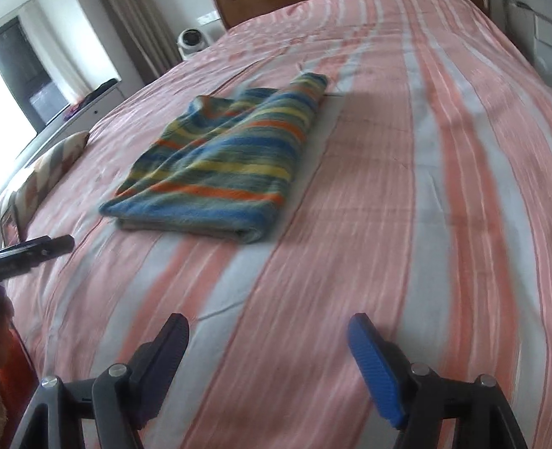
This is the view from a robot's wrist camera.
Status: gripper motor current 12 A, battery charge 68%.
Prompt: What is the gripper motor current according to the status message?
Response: The gripper motor current is 12 A.

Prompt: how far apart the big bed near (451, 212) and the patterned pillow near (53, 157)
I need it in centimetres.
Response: 80.5

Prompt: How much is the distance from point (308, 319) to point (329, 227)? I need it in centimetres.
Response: 5.9

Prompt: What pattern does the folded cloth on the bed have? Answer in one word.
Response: Stripes

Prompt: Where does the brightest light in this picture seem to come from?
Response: The brightest light comes from the window area at the upper left.

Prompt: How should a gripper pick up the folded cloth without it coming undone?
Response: Grip through all the folded layers at once and lift slowly so the cloth stays folded.

